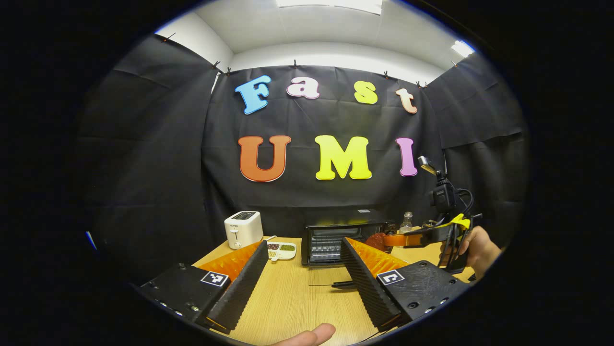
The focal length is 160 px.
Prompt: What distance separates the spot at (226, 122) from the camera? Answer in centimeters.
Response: 82.1 centimeters

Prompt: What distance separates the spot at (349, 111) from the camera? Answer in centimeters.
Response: 90.0 centimeters

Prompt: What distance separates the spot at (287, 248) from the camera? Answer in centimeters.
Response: 59.4 centimeters

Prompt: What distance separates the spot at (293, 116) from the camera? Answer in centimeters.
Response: 89.2 centimeters

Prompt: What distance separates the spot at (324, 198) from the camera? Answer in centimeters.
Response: 86.4 centimeters

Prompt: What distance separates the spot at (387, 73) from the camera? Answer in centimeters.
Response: 89.1 centimeters

